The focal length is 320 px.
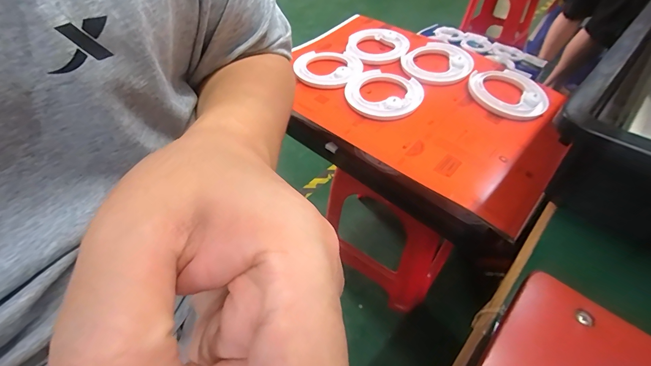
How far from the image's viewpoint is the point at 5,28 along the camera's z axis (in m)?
0.145

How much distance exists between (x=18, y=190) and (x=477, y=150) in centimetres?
50.8

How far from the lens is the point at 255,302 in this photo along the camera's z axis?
0.256ft

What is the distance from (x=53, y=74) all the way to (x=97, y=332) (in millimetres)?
159

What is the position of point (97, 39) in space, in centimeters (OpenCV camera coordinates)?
(-11.9, -7.5, 16.5)

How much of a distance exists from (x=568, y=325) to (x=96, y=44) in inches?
10.54

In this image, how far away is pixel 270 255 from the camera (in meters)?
0.080

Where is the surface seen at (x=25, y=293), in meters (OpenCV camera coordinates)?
(-0.187, 0.069, 0.197)

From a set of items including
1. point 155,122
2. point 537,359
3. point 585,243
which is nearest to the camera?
point 537,359

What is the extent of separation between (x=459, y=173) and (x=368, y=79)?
0.822 ft

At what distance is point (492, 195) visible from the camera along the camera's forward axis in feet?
1.408

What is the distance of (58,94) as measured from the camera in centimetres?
17.1

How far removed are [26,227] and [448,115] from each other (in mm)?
531

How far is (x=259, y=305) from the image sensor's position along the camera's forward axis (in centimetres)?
7.7

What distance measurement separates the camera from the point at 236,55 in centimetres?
26.3

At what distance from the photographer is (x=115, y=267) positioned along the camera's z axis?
0.078 meters

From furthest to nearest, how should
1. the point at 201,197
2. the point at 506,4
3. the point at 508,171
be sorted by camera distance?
the point at 506,4
the point at 508,171
the point at 201,197

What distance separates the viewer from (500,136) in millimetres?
498

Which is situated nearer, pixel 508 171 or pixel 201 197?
pixel 201 197

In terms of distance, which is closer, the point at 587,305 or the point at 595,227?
the point at 587,305

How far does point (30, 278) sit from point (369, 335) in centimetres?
78.4

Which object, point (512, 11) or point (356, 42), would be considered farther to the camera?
point (512, 11)

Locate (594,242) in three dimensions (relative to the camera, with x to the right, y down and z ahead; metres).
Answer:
(0.208, 0.046, 0.245)
